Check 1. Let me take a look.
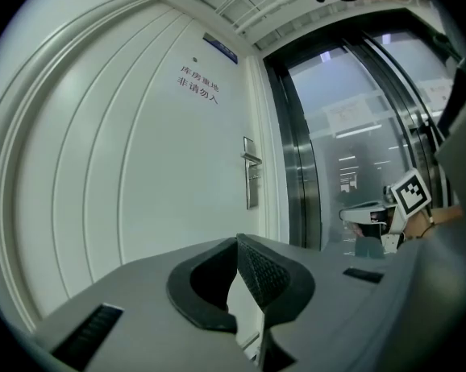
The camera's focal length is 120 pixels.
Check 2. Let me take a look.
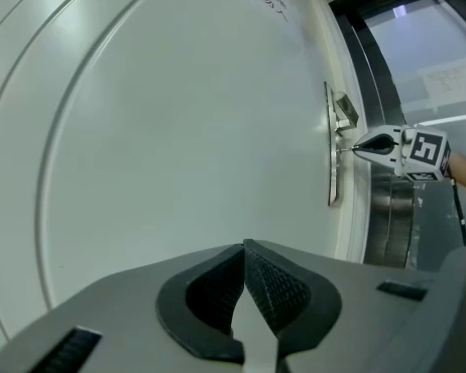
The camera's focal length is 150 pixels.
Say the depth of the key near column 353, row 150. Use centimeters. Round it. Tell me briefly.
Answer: Roughly 29 centimeters.
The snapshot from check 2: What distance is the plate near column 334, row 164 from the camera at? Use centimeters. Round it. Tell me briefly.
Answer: Maybe 31 centimeters.
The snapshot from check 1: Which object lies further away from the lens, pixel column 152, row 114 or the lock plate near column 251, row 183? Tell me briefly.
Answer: the lock plate near column 251, row 183
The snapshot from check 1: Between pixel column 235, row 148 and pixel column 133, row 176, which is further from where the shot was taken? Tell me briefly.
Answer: Pixel column 235, row 148 is farther.
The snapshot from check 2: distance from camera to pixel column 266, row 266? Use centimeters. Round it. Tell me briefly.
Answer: Roughly 8 centimeters.
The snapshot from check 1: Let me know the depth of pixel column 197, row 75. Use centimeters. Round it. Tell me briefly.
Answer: Around 39 centimeters.
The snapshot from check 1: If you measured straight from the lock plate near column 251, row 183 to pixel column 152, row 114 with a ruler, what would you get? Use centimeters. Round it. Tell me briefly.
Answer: It comes to 45 centimeters.
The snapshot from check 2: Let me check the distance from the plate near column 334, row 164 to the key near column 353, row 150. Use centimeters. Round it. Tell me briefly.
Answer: My estimate is 6 centimeters.
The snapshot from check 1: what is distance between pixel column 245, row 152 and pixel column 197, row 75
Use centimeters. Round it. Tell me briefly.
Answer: Close to 40 centimeters.
